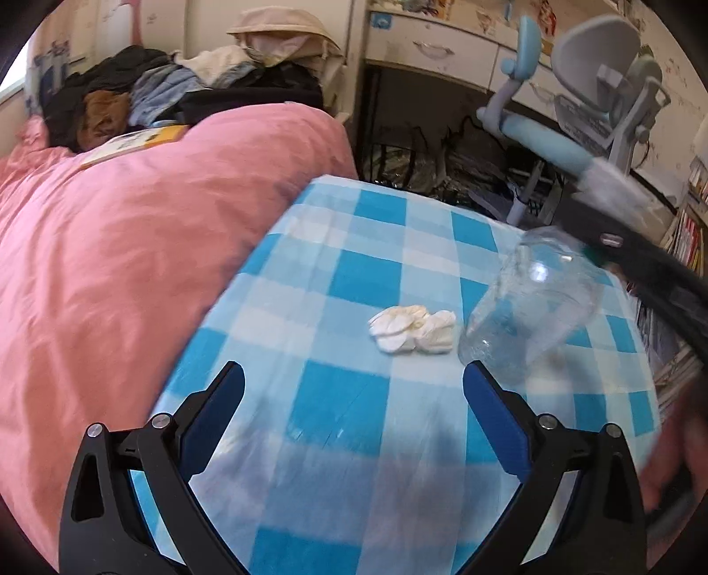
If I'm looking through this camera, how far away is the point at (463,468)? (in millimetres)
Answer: 130
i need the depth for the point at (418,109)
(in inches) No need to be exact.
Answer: 45
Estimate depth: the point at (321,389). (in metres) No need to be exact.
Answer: 0.16
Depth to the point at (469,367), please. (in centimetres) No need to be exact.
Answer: 11
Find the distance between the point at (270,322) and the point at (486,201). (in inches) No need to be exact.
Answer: 38
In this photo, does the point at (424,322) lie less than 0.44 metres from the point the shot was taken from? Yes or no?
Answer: Yes.
